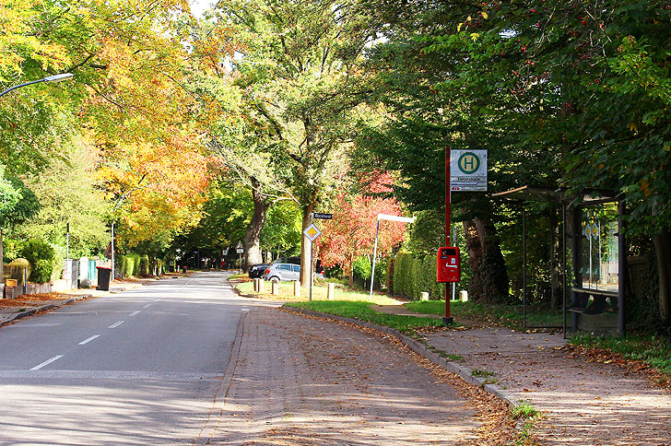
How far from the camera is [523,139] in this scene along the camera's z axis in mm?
14898

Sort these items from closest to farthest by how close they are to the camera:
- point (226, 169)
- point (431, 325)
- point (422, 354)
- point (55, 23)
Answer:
point (422, 354), point (431, 325), point (55, 23), point (226, 169)

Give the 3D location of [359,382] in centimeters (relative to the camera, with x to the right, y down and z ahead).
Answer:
(34, 233, 1202)

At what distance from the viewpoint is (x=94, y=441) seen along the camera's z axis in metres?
7.86

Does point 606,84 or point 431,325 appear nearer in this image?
point 606,84

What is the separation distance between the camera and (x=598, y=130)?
1359cm

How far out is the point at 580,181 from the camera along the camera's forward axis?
13.3m

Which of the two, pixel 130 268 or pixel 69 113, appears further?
pixel 130 268

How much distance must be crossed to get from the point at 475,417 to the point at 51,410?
4858 millimetres

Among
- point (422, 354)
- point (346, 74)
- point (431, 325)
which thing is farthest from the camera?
point (346, 74)

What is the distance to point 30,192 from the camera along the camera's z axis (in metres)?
32.2

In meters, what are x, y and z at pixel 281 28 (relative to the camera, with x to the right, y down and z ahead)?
(-2.46, -8.88, 37.05)

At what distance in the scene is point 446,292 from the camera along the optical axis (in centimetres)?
1971

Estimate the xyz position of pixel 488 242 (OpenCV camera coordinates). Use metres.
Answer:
(5.09, 0.66, 27.67)

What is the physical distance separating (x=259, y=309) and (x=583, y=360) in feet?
62.0

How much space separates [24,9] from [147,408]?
1619 centimetres

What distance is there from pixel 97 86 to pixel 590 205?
1753cm

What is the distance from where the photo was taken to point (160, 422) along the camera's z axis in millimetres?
9034

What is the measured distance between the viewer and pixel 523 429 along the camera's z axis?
7.88m

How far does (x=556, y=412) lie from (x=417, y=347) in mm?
7560

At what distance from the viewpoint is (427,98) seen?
21997mm

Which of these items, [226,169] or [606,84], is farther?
[226,169]

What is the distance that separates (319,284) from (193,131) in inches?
788
